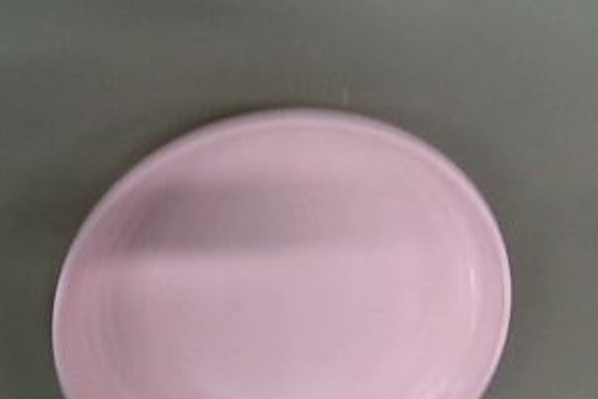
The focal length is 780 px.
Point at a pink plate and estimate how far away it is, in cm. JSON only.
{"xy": [282, 306], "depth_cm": 35.1}
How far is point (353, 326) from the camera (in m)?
0.361
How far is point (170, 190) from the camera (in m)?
0.320
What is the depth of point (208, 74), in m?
0.311
